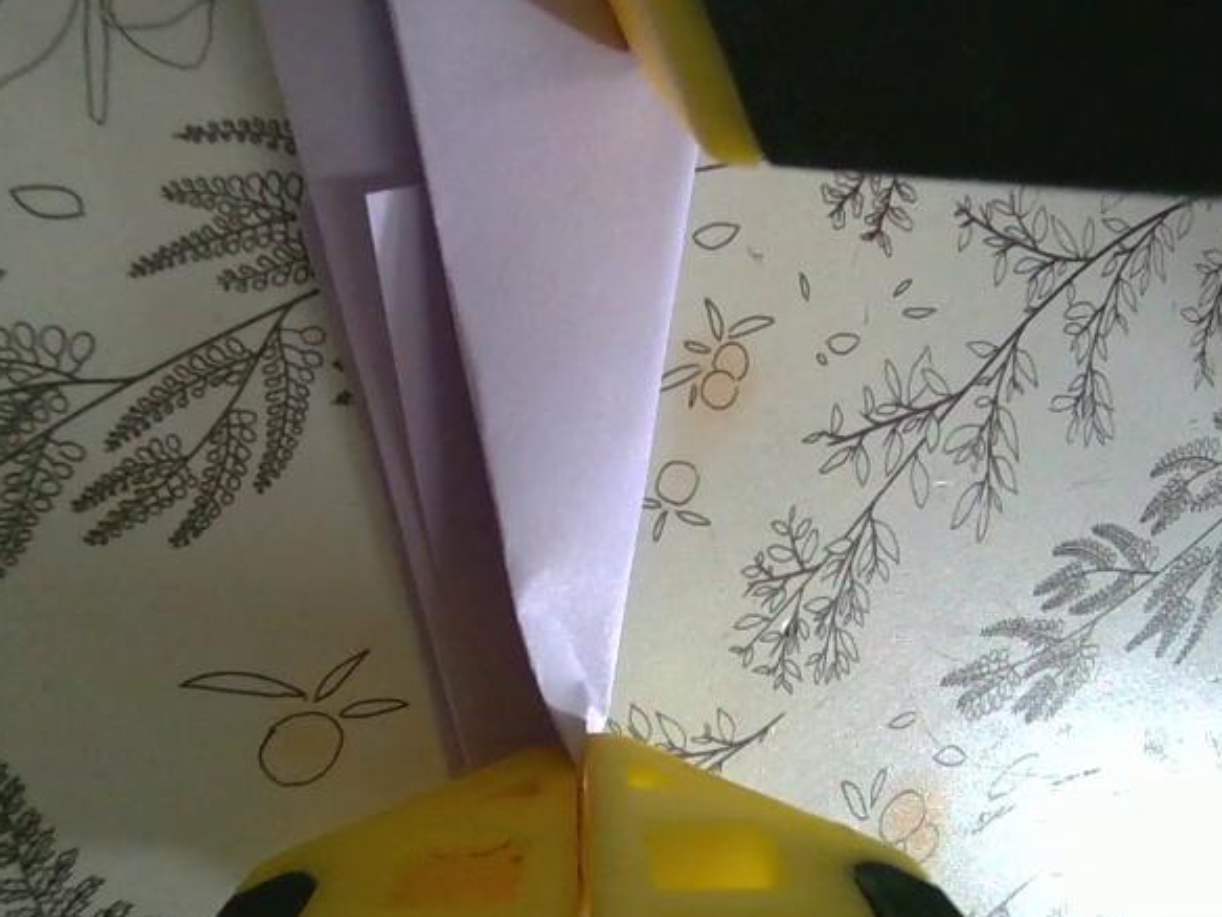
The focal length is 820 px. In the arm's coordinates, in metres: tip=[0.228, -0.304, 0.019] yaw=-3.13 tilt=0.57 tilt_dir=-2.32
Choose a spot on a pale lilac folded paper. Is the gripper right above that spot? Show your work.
Pale lilac folded paper: at (557, 396)
Spot straight below the gripper: (567, 764)
Gap right in the picture ≈ -0.002 m
Gap up in the picture ≈ 0.044 m
Picture right, in the arm's axes = (cos(yaw), sin(yaw)) = (cos(-3.13), sin(-3.13)) = (-1.000, -0.012)
Picture up, in the arm's axes = (-sin(yaw), cos(yaw)) = (0.012, -1.000)
Move = gap right · picture right + gap up · picture up = -0.002 · (-1.000, -0.012) + 0.044 · (0.012, -1.000) = (0.003, -0.044) m
Target = tip + move = (0.228, -0.304) + (0.003, -0.044) = (0.231, -0.348) m
Distance to move = √(0.003² + (-0.044)²) = 0.044 m
Lined up (within 0.02 m)? 0.044 ≥ 0.02, so no
